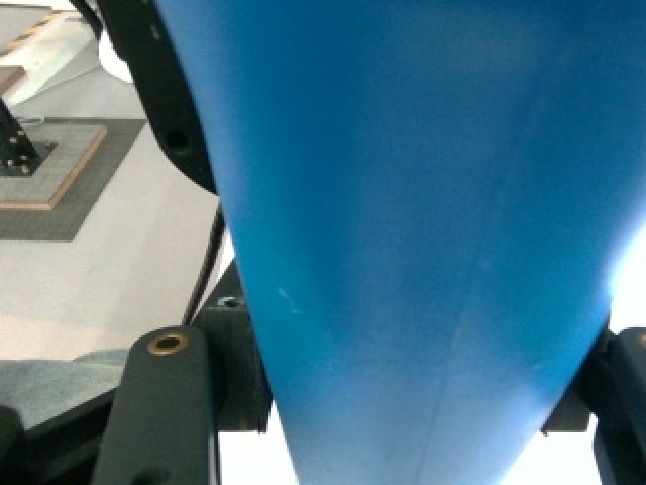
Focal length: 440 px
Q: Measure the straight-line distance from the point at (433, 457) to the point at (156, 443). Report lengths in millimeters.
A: 50 mm
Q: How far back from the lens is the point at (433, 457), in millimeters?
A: 79 mm
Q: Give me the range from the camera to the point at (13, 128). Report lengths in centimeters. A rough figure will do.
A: 132 cm
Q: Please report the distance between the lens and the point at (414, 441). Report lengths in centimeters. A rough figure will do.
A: 8 cm
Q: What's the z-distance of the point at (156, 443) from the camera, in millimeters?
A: 53 mm
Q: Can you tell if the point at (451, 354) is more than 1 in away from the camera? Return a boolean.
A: true
